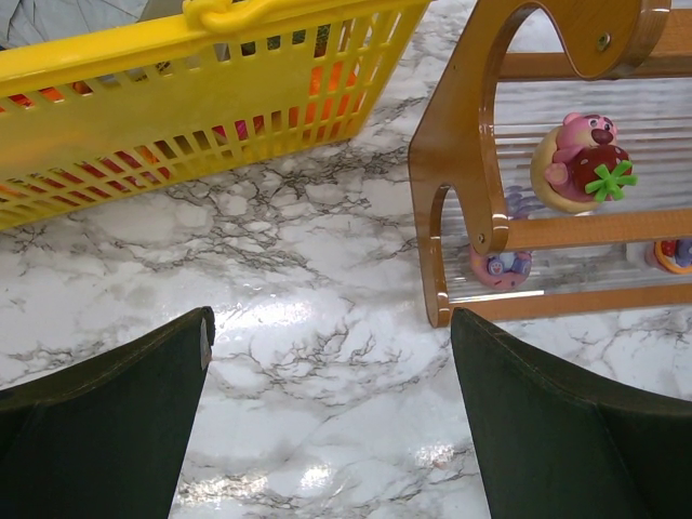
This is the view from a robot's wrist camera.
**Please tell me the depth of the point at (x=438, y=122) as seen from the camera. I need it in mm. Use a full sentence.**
The distance between the lens and the point at (x=438, y=122) is 344 mm.

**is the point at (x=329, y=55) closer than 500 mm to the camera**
yes

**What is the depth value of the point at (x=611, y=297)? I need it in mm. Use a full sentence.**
The point at (x=611, y=297) appears at a camera distance of 418 mm.

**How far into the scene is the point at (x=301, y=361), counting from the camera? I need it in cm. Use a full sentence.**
Looking through the camera, the point at (x=301, y=361) is about 40.5 cm away.

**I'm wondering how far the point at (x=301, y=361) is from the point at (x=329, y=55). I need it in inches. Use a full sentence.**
The distance of the point at (x=329, y=55) from the point at (x=301, y=361) is about 10.5 in.

